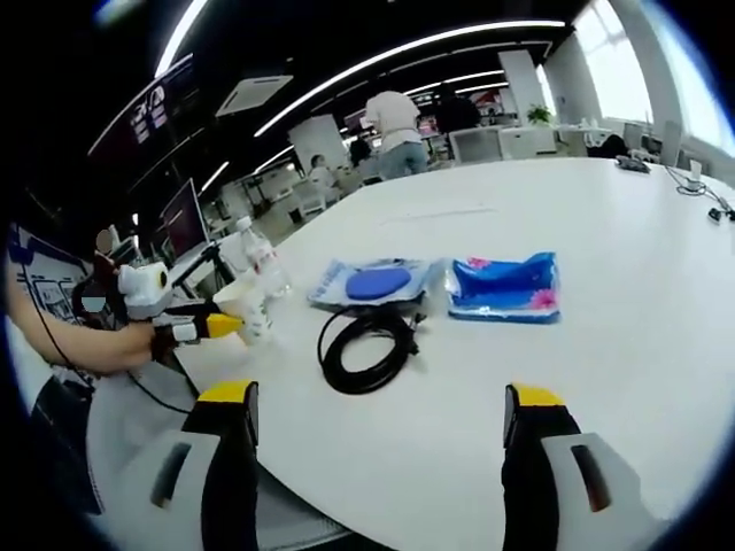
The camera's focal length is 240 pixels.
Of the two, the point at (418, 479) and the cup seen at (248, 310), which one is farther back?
The more distant is the cup seen at (248, 310).

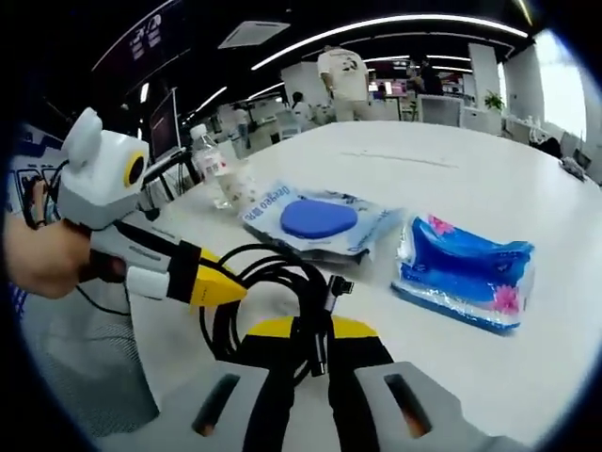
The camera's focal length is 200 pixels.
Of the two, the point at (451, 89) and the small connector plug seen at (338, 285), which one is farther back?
The more distant is the point at (451, 89).

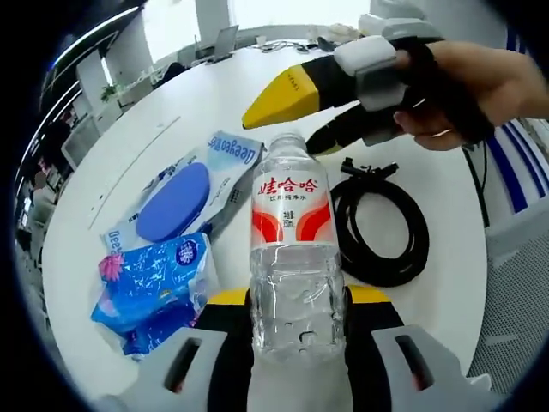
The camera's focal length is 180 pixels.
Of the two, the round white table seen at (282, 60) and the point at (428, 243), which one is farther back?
The more distant is the round white table seen at (282, 60).

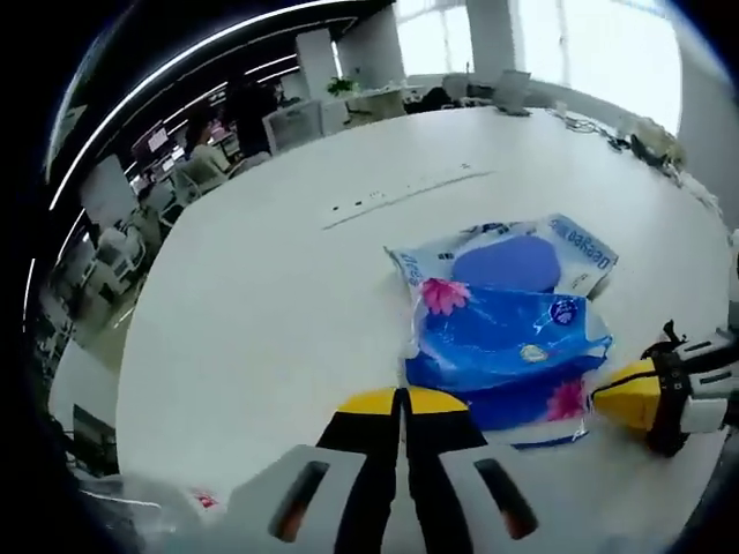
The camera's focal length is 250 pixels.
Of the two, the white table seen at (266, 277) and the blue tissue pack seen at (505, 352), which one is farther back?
The more distant is the white table.

